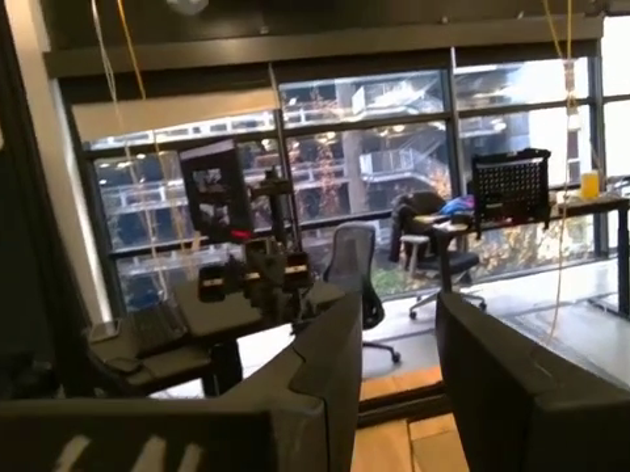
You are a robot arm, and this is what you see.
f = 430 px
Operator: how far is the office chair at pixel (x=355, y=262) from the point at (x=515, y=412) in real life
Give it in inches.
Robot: about 120.9 in
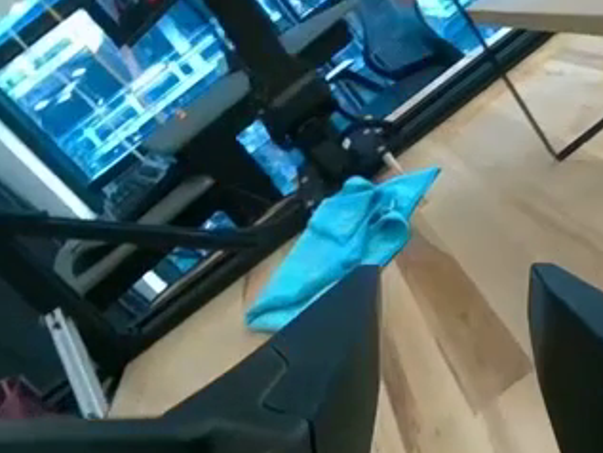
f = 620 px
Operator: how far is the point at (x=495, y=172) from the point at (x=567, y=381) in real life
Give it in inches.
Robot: about 19.2 in
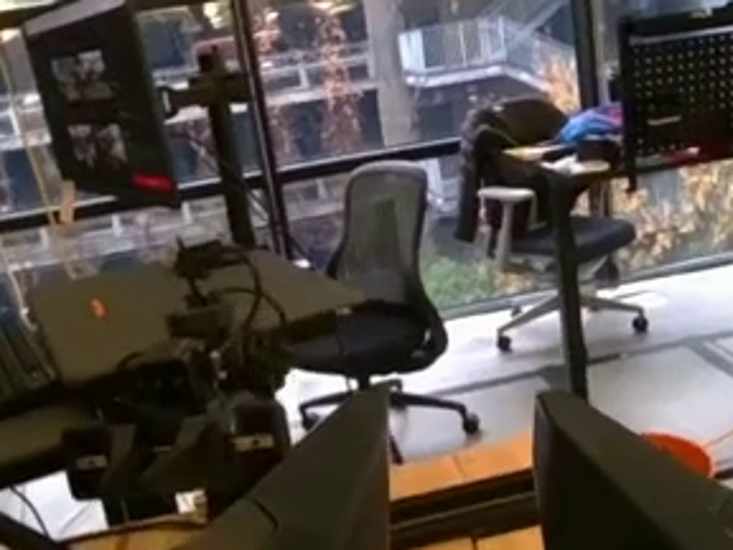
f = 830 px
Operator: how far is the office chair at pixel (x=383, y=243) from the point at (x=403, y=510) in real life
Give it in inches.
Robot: about 88.2 in
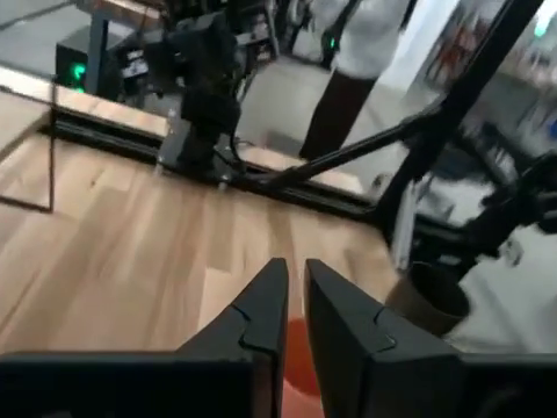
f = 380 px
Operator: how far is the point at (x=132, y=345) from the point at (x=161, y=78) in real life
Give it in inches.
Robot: about 11.9 in
